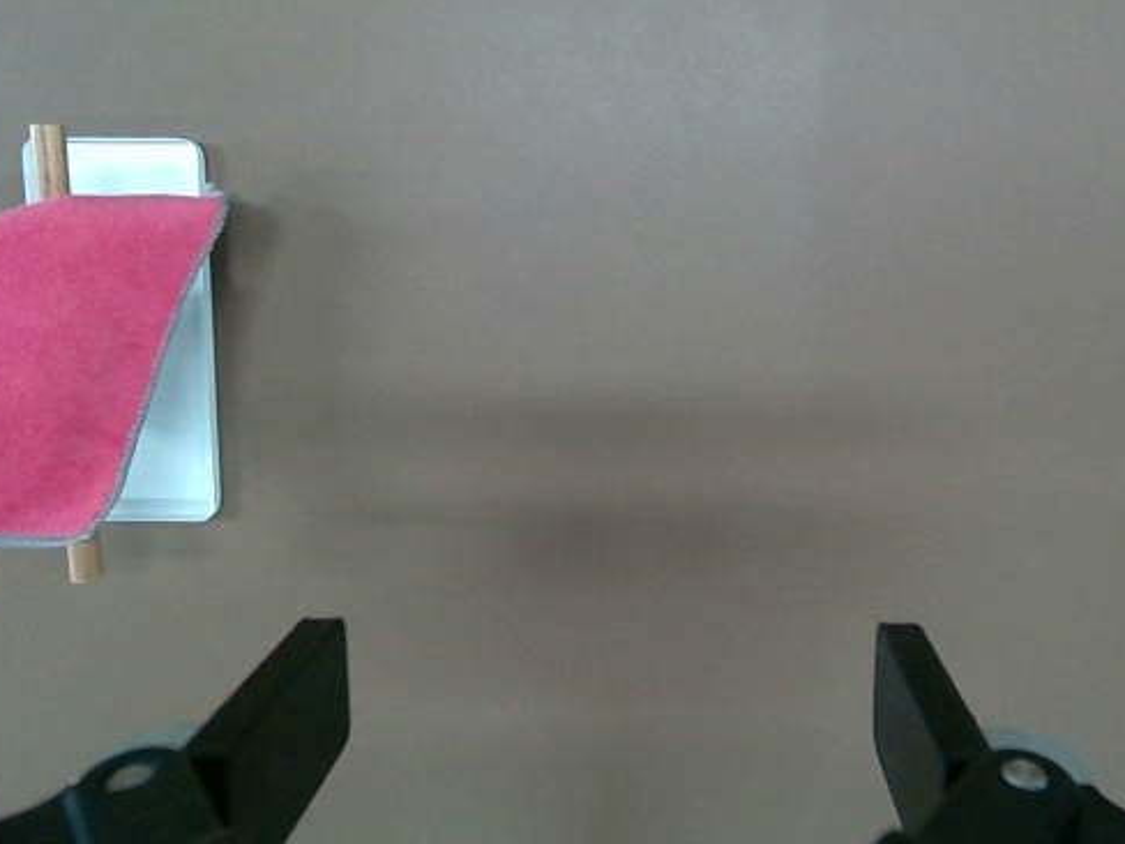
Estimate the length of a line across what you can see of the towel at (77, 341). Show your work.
Real span: about 17.5 cm
Opposite edges: (77, 197), (77, 538)
Span in the image = 538 - 197 = 341 px
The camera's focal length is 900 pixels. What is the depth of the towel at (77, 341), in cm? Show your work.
Distance = focal length * real span / span in the image = 900 * 17.5 / 341 = 46.2 cm
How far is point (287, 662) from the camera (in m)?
0.131
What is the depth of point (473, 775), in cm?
59.6
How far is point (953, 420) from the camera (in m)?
0.570
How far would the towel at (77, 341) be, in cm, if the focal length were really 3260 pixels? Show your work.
Distance = focal length * real span / span in the image = 3260 * 17.5 / 341 = 167.3 cm
